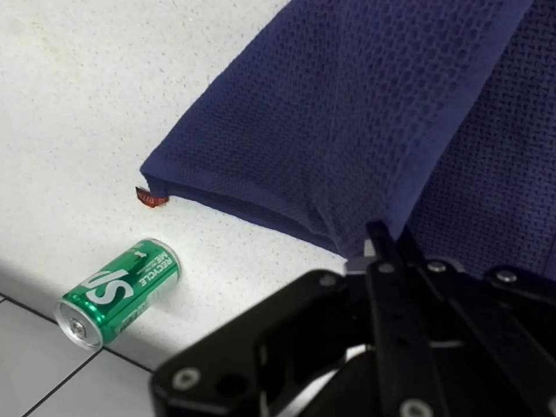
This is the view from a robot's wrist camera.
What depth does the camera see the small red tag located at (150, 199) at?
approx. 420 mm
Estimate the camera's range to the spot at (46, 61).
approx. 407 mm
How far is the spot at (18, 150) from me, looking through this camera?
approx. 495 mm
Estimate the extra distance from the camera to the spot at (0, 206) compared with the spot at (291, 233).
approx. 227 mm
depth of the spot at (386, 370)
approx. 77 mm
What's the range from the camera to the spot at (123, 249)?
approx. 484 mm
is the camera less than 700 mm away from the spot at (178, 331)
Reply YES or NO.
YES
